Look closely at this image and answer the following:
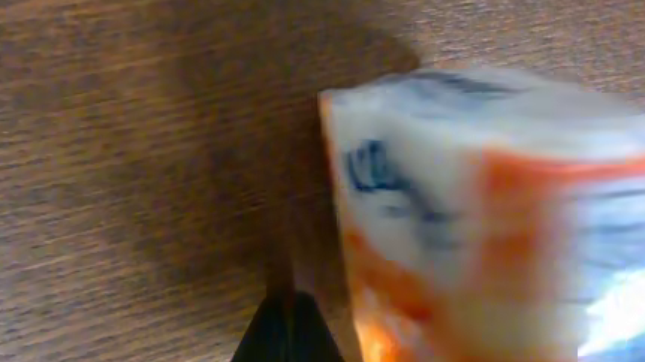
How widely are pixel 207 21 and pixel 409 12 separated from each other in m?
0.037

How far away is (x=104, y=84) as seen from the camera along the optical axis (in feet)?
0.245

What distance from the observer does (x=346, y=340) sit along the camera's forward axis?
0.349ft

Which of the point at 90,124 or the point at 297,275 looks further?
the point at 297,275

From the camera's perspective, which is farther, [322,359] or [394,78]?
[394,78]

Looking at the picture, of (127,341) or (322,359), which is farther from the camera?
(127,341)

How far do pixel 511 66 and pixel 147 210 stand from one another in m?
0.077

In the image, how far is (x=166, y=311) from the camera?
9.1 cm

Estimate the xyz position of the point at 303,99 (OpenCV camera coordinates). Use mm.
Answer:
(-4, -15, 87)

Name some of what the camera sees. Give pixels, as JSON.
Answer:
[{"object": "pack", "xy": [530, 253]}]

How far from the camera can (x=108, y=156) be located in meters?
0.079

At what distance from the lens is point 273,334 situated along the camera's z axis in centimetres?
7.7

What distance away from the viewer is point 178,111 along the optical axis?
0.263ft

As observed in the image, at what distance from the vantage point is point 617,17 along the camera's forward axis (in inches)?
4.22

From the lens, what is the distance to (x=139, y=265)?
0.086 meters

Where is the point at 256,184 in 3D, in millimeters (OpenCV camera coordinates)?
(-12, 1, 89)
